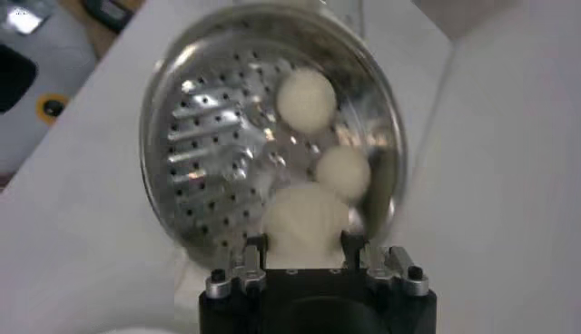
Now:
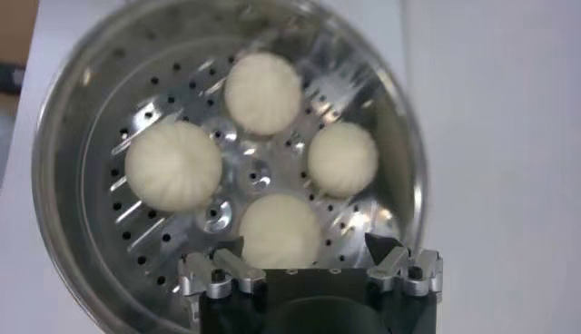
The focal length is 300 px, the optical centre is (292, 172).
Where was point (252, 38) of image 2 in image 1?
[315, 59]
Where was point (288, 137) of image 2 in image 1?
[309, 140]
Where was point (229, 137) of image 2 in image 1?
[270, 118]
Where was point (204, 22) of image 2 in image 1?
[288, 33]
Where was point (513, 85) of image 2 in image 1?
[494, 182]
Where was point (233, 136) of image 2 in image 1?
[273, 119]
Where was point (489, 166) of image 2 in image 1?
[452, 237]
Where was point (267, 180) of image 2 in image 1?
[283, 162]
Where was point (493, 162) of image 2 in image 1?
[456, 235]
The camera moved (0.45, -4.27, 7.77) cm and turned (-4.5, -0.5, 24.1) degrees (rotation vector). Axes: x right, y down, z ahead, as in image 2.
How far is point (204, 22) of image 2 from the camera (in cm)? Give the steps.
In image 1: (288, 33)
Lens distortion: small
Without the rotation = (288, 33) rotated by (4.5, 0.5, -24.1) degrees = (227, 18)
Shift in x = 227 - 204 = 23 px
Pixels from centre = 227 - 292 = -65 px
Depth = (focal length × move right - pixels from centre × move ahead) / shift = (300 × 0.45 - (-65) × 7.77) / 23 = (135 - (-505.05)) / 23 = 640.05 / 23 = 27.8 cm
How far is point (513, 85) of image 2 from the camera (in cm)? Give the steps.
In image 1: (494, 182)
Lens distortion: small
Without the rotation = (494, 182) rotated by (4.5, 0.5, -24.1) degrees = (481, 74)
Shift in x = 481 - 513 = -32 px
Pixels from centre = 481 - 292 = 189 px
Depth = (focal length × move right - pixels from centre × move ahead) / shift = (300 × 0.45 - 189 × 7.77) / (-32) = (135 - 1468.53) / (-32) = -1333.53 / (-32) = 41.7 cm
